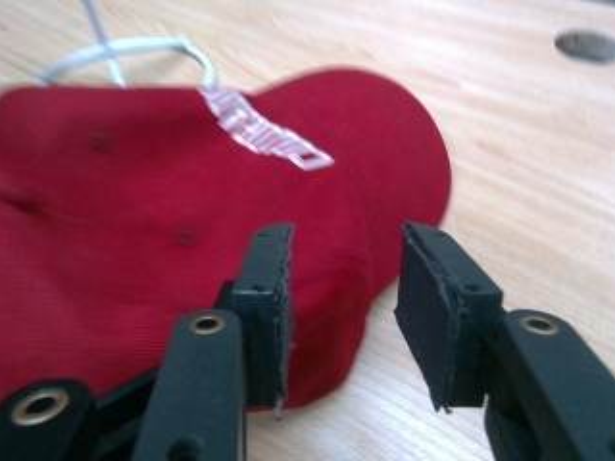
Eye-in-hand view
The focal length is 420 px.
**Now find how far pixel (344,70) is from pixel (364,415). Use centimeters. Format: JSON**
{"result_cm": 24.4}

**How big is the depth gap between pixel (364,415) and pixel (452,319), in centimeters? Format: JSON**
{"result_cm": 8.9}

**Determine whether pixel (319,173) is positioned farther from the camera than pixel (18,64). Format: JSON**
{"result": false}

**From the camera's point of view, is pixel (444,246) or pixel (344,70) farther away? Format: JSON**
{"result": "pixel (344,70)"}

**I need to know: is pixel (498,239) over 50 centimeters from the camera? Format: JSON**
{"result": false}

